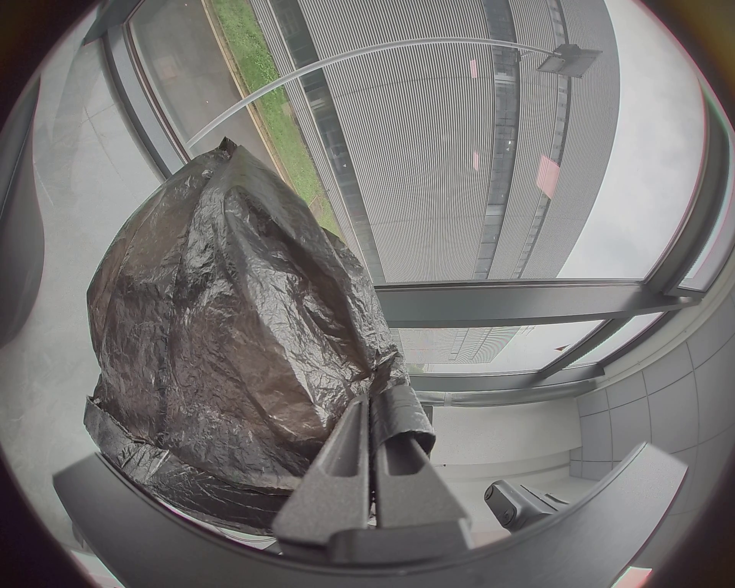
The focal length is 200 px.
Of pixel x=427, y=229 and pixel x=447, y=278, the one sitting further away is pixel x=447, y=278.
Comparing how far pixel x=487, y=284 and pixel x=428, y=209 are from the camera, the farther is pixel x=487, y=284.
Pixel x=411, y=209 sits five hundred sixty-three millimetres from the camera.
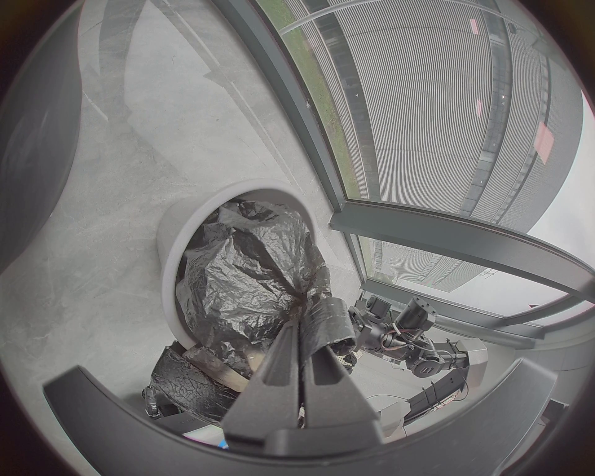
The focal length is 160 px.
Of pixel x=339, y=126 and pixel x=278, y=133, the one sitting further away is pixel x=339, y=126.
Comparing how far pixel x=361, y=134 and pixel x=325, y=154 are from the camera, the farther is pixel x=325, y=154.
Pixel x=303, y=128 sits four hundred twenty-seven millimetres from the camera.
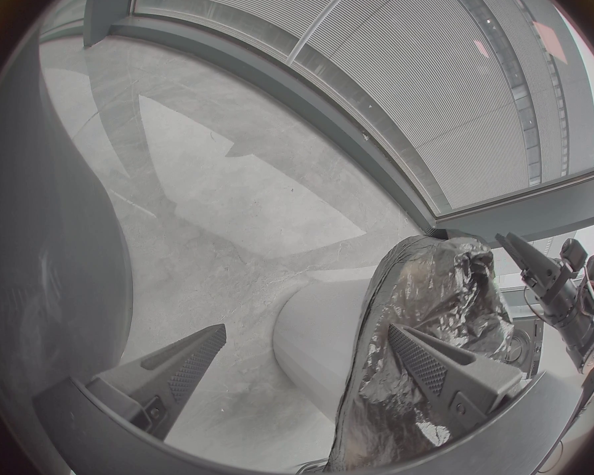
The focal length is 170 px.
Of pixel x=177, y=203 and pixel x=368, y=89, the one sitting further away is pixel x=368, y=89.
Comparing how far pixel x=364, y=142 and pixel x=251, y=110 are from the camera, the farther is pixel x=364, y=142.
Pixel x=432, y=156 sits four hundred millimetres from the camera.
